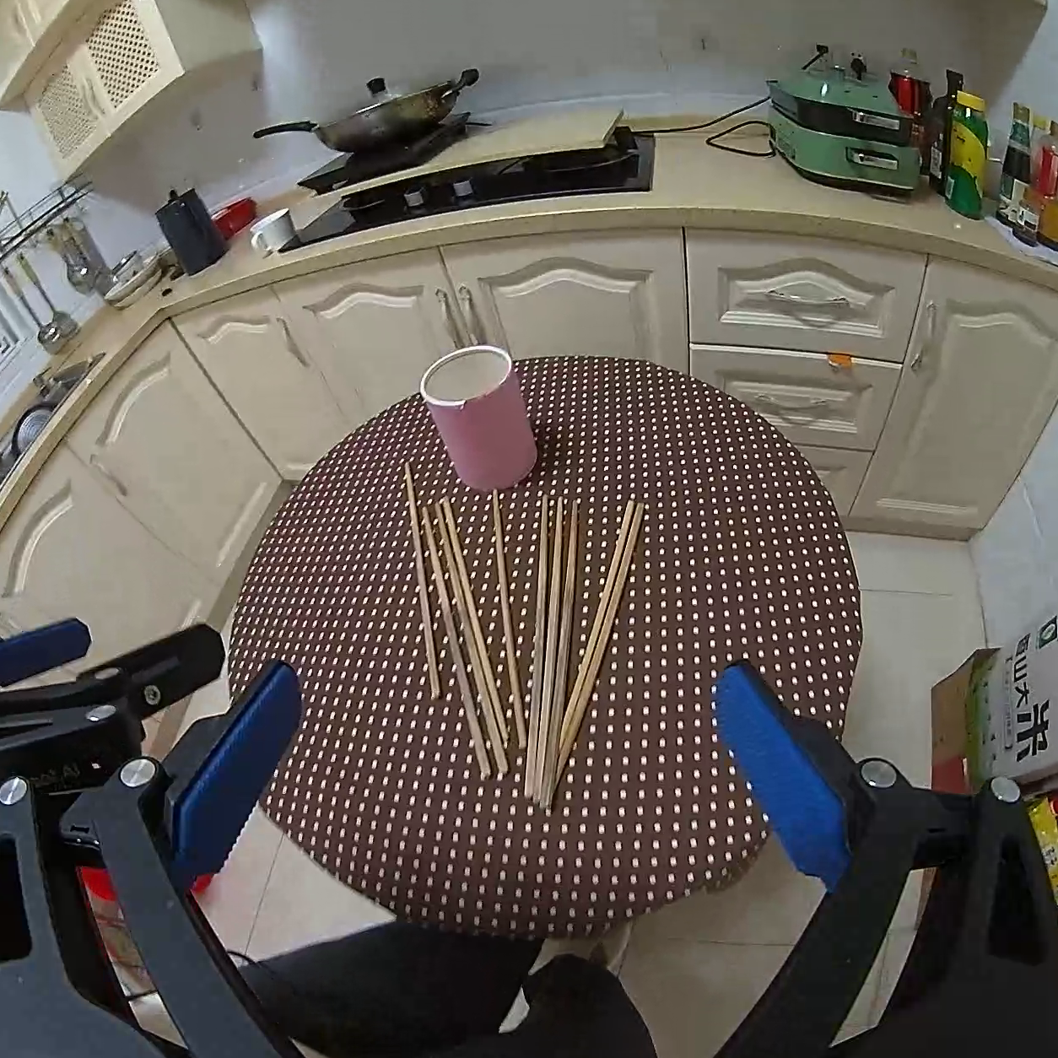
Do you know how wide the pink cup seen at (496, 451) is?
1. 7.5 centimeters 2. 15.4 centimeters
1

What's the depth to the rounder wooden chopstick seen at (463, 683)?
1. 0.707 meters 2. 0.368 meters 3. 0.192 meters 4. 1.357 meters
2

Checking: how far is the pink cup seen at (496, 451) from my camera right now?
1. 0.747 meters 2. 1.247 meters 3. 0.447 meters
3

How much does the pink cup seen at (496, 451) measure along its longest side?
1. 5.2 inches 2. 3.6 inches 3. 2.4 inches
1

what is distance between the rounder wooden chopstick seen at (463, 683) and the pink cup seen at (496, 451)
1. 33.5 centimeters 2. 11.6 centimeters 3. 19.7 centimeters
3

